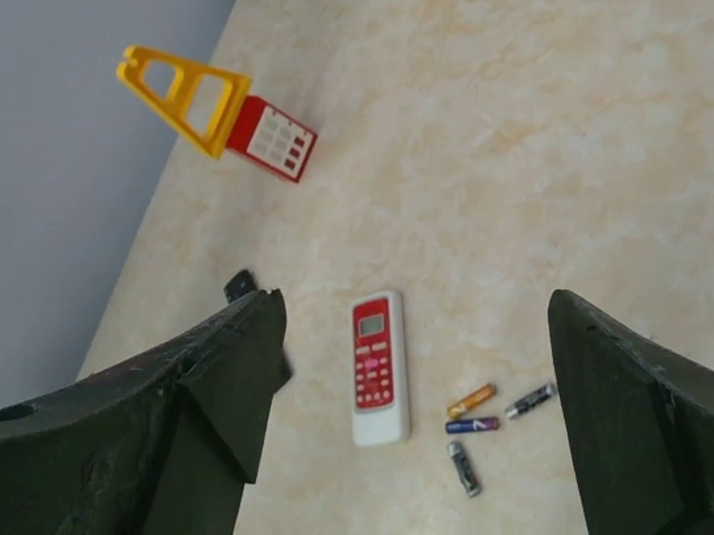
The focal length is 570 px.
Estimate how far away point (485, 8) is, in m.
0.61
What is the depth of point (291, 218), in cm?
65.8
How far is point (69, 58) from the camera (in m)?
0.78
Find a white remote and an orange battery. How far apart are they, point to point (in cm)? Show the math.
White remote: pixel (382, 406), depth ≈ 49.1 cm
Orange battery: pixel (486, 392), depth ≈ 45.3 cm
Gap in the image plane ≈ 8.9 cm
Depth gap = 49.1 − 45.3 = 3.8 cm
Total distance = √(gap in the image plane² + depth gap²) = √(8.9² + 3.8²) = 9.7 cm
